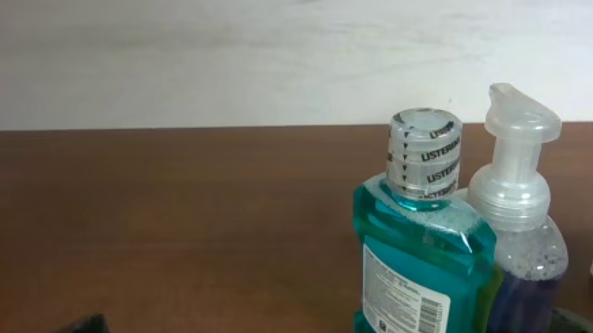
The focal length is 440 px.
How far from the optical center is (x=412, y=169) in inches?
7.37

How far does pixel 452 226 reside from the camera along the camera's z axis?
0.189m

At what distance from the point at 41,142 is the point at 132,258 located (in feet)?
1.126

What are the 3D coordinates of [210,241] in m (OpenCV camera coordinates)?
(-0.078, 0.069, 0.411)

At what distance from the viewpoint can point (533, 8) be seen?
0.538 m

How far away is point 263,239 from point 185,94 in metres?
0.314

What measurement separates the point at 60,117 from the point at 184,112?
7.28 inches

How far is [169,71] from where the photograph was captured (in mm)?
627

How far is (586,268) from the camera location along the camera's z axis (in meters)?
0.341

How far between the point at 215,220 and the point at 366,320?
0.715ft

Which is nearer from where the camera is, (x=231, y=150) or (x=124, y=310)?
(x=124, y=310)

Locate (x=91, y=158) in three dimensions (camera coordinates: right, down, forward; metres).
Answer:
(-0.260, -0.010, 0.585)

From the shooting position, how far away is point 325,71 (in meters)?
0.607

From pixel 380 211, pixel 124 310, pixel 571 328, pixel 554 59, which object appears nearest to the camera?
pixel 571 328

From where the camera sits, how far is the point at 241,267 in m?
0.376

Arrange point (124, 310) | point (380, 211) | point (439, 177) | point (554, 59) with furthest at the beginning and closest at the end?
point (554, 59), point (124, 310), point (380, 211), point (439, 177)

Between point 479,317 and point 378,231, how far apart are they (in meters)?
0.084

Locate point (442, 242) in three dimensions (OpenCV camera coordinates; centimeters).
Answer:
(6.5, 3.4, 19.0)

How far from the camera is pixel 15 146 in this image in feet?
2.093

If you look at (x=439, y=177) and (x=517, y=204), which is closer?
(x=439, y=177)

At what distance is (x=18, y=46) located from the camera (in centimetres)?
63.1

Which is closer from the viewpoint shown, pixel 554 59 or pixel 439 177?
pixel 439 177

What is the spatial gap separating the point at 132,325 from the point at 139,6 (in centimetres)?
42.6
